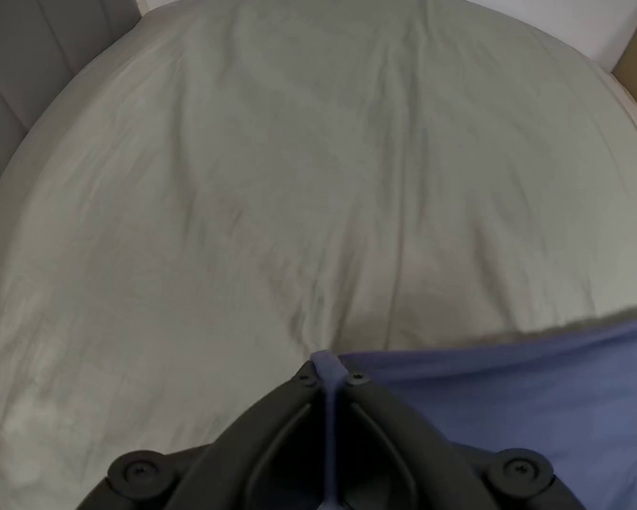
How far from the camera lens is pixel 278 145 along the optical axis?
173 millimetres

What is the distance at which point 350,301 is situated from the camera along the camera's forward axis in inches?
5.21

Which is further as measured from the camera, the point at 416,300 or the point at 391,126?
the point at 391,126

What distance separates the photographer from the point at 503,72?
231 mm

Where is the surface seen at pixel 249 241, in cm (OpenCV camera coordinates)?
(-3.8, -0.7, 14.6)

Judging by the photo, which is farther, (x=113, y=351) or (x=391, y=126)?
(x=391, y=126)

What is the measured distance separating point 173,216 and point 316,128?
0.114 meters

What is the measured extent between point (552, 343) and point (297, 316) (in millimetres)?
155

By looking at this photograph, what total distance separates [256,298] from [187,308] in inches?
1.55

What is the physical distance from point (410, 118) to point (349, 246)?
0.398 ft

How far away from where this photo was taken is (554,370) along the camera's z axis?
121 millimetres

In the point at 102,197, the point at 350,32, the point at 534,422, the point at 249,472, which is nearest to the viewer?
the point at 249,472

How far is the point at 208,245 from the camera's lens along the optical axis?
146 mm

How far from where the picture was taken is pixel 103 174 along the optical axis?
174 mm

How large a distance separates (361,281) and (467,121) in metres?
0.168

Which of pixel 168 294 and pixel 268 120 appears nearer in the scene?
pixel 168 294

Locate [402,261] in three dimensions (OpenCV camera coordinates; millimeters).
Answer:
(45, 4, 140)

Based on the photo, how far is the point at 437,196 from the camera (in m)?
0.155

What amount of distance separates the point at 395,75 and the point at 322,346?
23.9cm

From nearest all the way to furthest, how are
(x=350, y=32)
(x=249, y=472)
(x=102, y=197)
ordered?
(x=249, y=472)
(x=102, y=197)
(x=350, y=32)

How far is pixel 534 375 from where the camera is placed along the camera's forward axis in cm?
12.3

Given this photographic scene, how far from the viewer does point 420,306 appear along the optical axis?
130 millimetres

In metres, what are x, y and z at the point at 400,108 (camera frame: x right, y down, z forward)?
(0.064, -0.116, 0.188)
